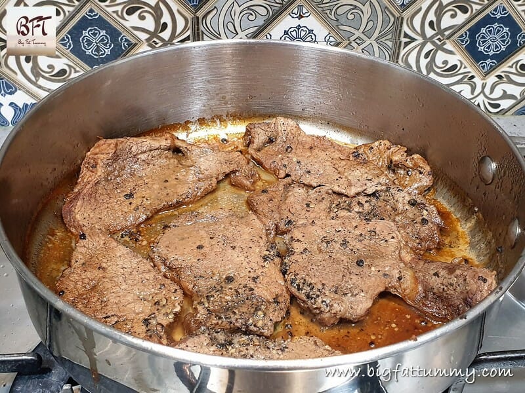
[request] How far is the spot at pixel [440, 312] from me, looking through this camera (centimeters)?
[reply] 48.3cm
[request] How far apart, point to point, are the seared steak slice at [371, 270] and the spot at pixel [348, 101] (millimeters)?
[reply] 152mm
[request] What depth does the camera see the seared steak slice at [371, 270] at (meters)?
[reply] 0.488m
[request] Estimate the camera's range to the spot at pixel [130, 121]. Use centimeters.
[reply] 57.7cm
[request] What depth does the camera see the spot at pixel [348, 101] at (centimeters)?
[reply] 58.9cm
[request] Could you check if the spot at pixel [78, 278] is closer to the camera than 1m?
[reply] yes
